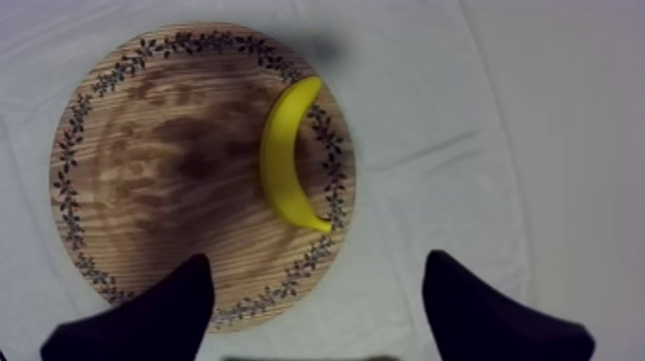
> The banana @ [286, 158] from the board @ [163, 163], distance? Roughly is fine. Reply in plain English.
The board @ [163, 163] lies at a distance from the banana @ [286, 158] of about 12 centimetres.
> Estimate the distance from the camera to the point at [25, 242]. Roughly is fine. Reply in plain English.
Along the camera's viewing axis, the point at [25, 242] is 28 centimetres out.
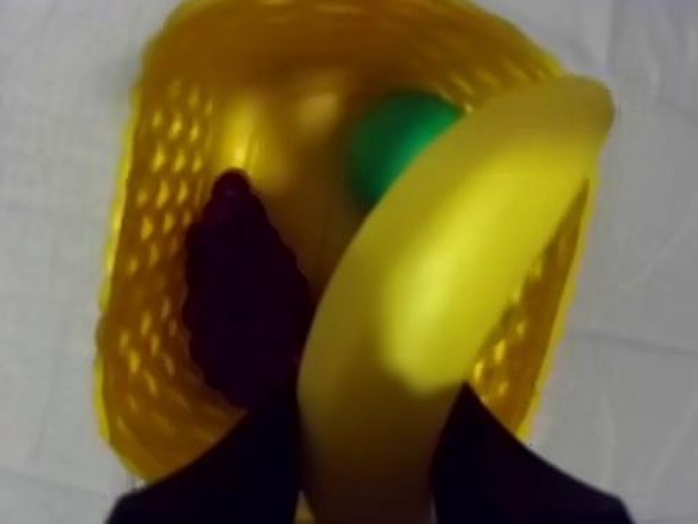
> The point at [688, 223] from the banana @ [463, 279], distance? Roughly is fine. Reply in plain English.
The banana @ [463, 279] lies at a distance from the point at [688, 223] of about 33 centimetres.
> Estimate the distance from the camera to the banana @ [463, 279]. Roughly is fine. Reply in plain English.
Along the camera's viewing axis, the banana @ [463, 279] is 9 centimetres out.
